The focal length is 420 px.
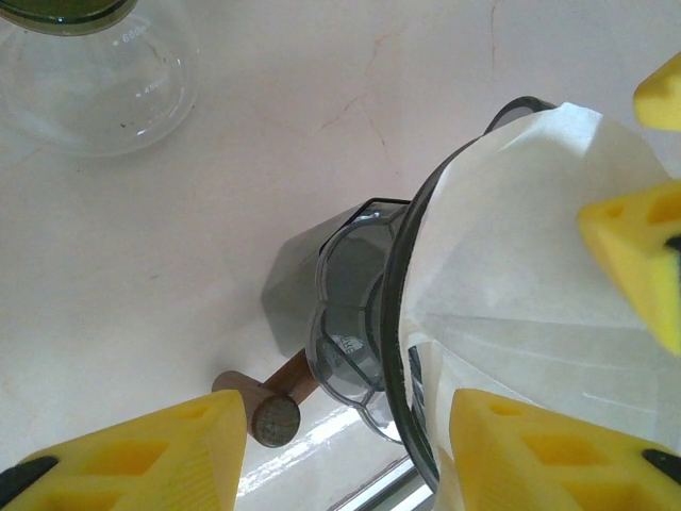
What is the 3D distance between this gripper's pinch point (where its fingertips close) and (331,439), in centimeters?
17.7

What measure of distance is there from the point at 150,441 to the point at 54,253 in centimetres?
18.8

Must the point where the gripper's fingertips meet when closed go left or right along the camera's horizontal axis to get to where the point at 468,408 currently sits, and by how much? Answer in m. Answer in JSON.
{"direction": "right", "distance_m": 0.023}

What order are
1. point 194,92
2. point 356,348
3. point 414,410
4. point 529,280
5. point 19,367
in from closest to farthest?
point 414,410 → point 529,280 → point 356,348 → point 19,367 → point 194,92

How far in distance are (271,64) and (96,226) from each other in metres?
0.147

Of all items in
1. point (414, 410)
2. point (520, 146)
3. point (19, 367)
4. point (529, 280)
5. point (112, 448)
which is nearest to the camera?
point (112, 448)

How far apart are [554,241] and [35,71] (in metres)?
0.267

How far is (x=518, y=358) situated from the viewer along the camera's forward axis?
0.469ft

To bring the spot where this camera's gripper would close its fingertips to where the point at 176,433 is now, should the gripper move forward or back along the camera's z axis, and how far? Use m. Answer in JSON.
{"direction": "back", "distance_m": 0.022}

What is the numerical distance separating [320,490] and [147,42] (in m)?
0.285

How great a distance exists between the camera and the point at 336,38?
29.1cm

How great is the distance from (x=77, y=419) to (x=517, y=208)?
226 mm

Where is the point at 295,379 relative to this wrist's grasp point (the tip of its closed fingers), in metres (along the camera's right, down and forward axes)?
(-0.020, 0.015, 0.075)

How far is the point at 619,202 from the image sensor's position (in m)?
0.109

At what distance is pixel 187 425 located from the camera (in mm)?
74

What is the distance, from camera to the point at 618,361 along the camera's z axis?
0.430 ft

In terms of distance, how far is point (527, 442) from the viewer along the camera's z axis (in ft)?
0.227

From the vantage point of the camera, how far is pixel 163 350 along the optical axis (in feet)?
0.744

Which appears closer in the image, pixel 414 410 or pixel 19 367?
pixel 414 410

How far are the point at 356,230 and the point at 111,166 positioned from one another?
0.495ft

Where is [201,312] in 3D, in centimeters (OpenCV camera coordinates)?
(-7.9, 3.2, 23.6)

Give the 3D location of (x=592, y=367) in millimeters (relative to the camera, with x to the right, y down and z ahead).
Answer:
(82, 37, 135)

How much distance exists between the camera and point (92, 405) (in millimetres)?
212

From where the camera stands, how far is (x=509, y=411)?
7.8 cm

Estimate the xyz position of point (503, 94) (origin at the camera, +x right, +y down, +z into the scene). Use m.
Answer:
(0.132, -0.130, 0.337)

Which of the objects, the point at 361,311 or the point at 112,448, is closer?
the point at 112,448

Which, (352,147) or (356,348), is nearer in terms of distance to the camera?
(356,348)
